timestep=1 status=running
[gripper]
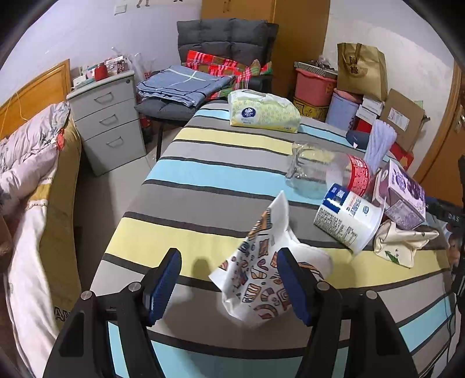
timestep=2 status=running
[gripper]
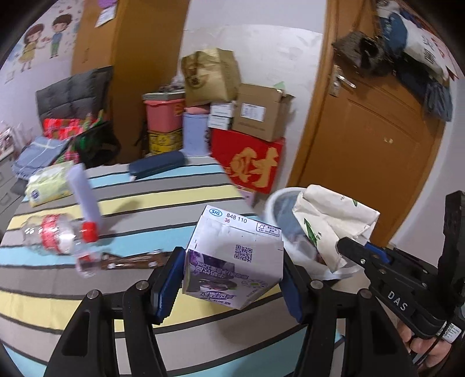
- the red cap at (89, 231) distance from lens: 0.18 meters
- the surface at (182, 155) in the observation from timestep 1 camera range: 0.23 meters
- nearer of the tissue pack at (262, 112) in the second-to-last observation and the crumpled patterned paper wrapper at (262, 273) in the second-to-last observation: the crumpled patterned paper wrapper
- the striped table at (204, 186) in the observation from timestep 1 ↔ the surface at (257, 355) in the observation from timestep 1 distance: 0.17 meters
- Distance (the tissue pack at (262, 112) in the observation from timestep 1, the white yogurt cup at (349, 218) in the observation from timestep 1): 0.23 meters
